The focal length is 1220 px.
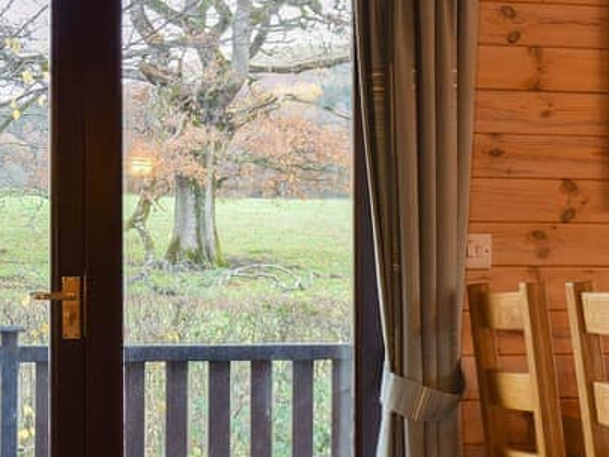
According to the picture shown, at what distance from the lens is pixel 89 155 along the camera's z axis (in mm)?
3266

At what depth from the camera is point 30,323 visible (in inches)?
128

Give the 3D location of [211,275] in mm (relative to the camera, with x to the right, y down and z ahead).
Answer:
(-256, 130, 3340)

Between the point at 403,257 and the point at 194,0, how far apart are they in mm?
915

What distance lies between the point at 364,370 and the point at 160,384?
0.56 meters

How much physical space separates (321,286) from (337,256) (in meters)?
0.10

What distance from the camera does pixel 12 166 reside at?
3.27m

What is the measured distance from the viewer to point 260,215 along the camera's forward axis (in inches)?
132

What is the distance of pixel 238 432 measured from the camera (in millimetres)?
3318

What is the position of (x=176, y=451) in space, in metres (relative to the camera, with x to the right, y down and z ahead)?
(-0.35, 0.60, 3.28)

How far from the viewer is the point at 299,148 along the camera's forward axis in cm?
339

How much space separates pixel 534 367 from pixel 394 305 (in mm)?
572

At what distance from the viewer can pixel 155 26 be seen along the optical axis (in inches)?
131

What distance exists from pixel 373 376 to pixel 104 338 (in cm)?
74

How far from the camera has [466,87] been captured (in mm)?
3227

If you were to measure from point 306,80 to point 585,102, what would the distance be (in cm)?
78

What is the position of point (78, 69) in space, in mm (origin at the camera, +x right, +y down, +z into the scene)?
(-601, -423, 3278)

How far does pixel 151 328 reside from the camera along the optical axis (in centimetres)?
329
